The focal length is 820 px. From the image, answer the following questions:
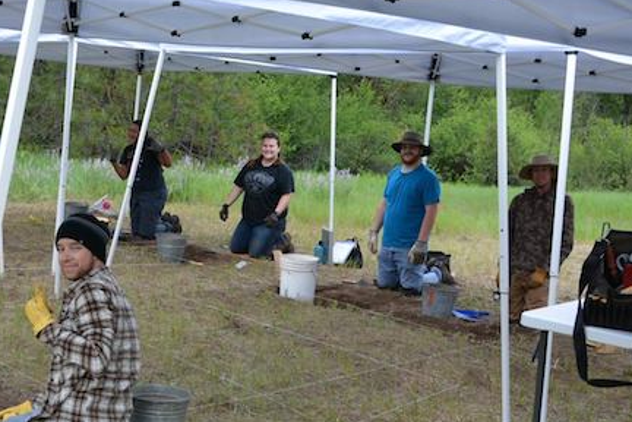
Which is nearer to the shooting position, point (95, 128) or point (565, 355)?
point (565, 355)

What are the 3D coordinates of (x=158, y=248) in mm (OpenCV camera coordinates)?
(-1900, 450, 9716)

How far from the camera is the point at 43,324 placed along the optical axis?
354 centimetres

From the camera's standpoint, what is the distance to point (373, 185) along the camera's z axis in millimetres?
21406

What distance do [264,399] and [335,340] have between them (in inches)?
68.8

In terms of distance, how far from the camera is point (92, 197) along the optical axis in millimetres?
15369

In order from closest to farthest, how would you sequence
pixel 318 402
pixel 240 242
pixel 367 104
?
pixel 318 402, pixel 240 242, pixel 367 104

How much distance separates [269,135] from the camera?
10.3 metres

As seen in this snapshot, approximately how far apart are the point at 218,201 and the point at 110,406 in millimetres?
12815

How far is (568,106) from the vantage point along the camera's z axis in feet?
15.8

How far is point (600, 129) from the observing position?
112 feet

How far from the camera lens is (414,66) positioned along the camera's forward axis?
9992 millimetres

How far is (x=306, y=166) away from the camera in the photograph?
1243 inches

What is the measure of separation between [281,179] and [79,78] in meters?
13.0

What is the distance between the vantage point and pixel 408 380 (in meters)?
5.95

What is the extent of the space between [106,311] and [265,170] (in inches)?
276

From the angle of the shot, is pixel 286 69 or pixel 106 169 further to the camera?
pixel 106 169

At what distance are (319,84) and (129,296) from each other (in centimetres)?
2583

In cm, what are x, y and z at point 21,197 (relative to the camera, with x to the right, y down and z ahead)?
(-528, -26, 1413)

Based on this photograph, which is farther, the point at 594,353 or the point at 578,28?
the point at 594,353

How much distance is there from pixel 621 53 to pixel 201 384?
10.1ft

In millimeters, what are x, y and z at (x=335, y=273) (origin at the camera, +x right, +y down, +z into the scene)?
(231, 777, 10256)

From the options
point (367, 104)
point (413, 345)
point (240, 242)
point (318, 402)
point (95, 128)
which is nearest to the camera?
point (318, 402)
